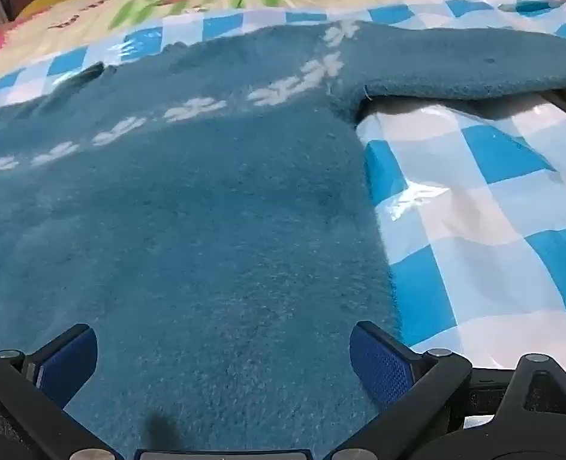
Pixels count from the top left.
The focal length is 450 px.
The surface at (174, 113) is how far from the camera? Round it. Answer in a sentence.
The camera is 0.36 m from the surface at (174, 113).
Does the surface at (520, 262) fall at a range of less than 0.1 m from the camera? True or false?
false
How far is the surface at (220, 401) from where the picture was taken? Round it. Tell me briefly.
Roughly 0.18 m.
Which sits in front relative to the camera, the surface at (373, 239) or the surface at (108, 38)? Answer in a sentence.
The surface at (373, 239) is in front.
